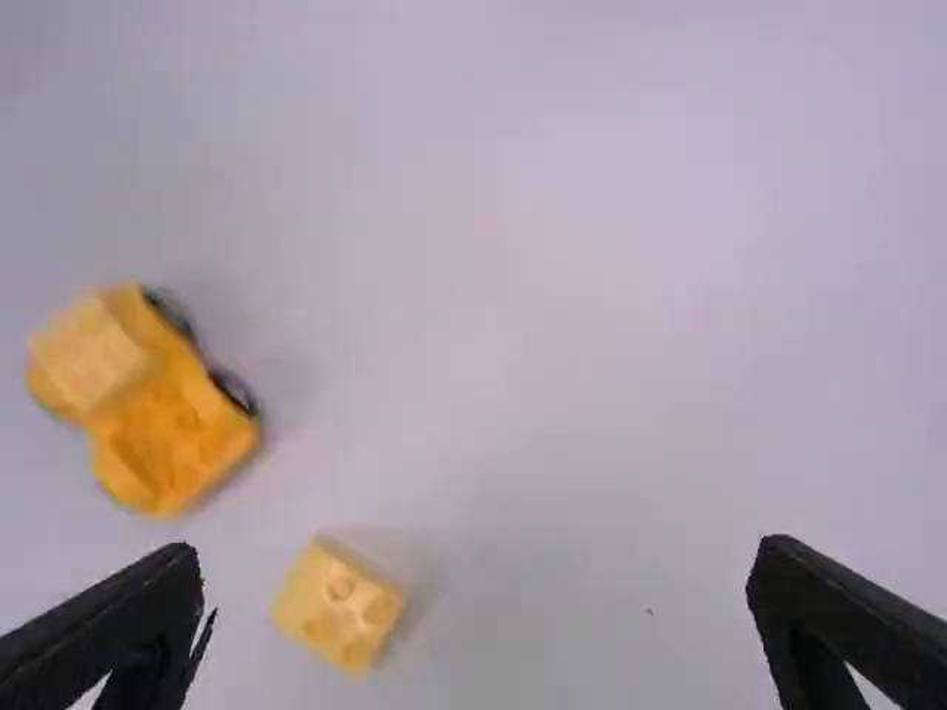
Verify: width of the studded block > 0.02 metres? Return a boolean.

True

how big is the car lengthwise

My estimate is 0.091 metres.

